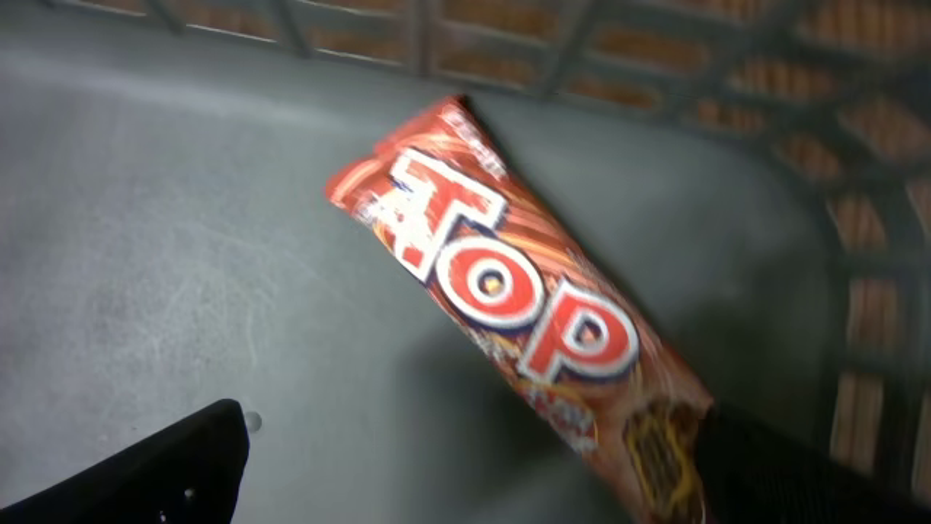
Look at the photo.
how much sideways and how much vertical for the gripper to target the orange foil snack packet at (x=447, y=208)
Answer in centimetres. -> left by 0.5 and up by 2.6
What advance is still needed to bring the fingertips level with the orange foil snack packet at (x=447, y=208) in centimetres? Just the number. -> 5.9
